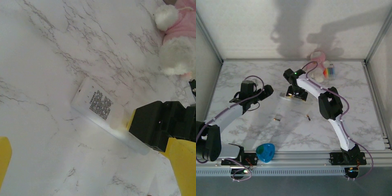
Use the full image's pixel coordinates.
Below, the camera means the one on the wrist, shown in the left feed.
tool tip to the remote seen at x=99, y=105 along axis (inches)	5.1
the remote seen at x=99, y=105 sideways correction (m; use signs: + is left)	-0.013
